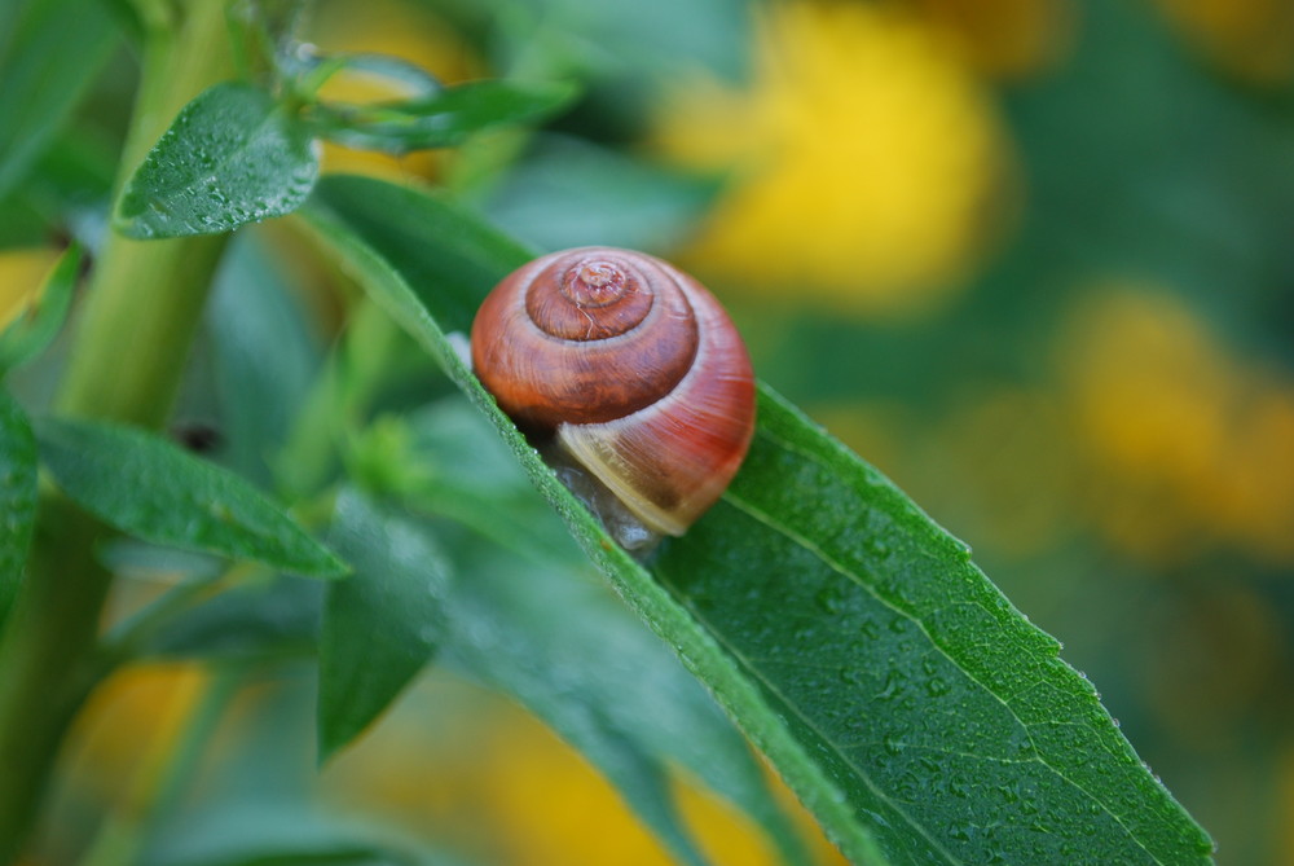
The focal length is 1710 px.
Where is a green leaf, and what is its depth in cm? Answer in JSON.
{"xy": [174, 496], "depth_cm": 10.6}
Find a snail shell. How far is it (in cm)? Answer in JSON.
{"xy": [624, 374], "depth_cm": 12.1}
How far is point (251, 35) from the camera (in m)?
0.111
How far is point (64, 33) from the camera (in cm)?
12.3
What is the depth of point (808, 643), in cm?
10.5
